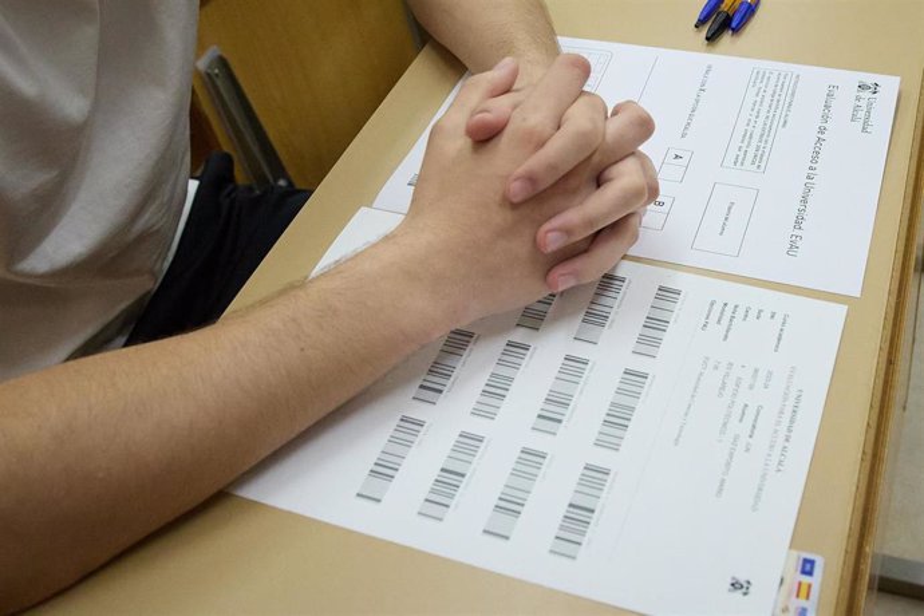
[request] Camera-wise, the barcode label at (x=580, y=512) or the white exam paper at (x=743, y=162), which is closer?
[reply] The barcode label
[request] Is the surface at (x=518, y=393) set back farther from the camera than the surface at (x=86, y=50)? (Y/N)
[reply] N
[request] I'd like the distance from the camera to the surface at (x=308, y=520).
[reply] ~73.7 centimeters
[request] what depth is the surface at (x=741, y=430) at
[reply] ~73.1 centimeters
